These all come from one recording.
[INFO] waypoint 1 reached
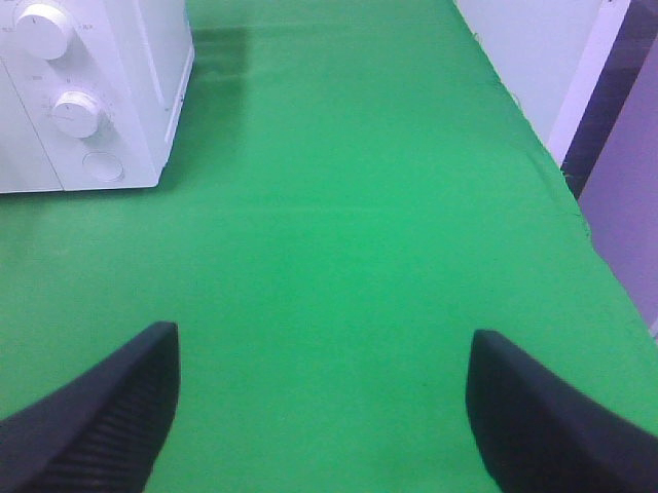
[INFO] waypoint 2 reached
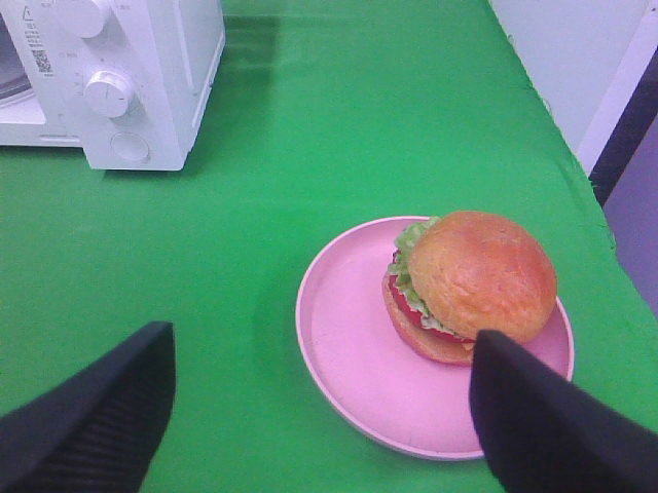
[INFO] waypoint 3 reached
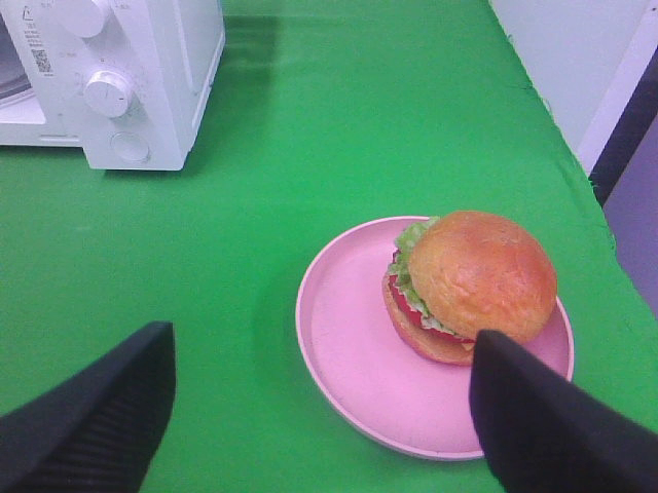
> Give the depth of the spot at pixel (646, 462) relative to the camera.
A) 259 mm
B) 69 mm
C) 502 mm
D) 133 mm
B)
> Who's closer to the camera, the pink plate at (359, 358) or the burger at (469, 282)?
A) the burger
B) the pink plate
A)
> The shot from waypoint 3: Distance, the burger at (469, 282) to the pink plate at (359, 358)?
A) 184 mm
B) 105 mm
B)
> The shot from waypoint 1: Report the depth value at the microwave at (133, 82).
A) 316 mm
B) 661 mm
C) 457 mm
C)
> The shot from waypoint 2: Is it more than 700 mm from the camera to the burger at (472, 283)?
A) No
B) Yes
A)
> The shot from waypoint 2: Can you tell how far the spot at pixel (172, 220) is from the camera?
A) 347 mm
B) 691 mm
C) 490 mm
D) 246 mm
C)
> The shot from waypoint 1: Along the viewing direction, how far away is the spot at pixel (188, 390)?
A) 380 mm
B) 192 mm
A)
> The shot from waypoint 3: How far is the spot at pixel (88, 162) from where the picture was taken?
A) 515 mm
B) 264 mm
A)
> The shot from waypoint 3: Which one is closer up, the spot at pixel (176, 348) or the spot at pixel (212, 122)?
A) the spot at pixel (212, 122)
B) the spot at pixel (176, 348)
B)
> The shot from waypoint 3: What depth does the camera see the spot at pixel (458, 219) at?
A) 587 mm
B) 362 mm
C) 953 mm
B)
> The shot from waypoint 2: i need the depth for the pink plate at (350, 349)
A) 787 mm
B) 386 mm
B)
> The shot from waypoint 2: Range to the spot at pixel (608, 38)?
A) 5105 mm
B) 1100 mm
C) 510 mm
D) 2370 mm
C)
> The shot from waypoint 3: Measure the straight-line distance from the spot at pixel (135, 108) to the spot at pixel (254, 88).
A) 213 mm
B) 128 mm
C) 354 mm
A)
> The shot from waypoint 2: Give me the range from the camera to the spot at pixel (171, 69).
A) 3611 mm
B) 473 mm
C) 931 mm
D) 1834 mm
B)
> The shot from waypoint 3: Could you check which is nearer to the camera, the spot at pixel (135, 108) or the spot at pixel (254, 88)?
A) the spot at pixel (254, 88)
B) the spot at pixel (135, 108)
B)
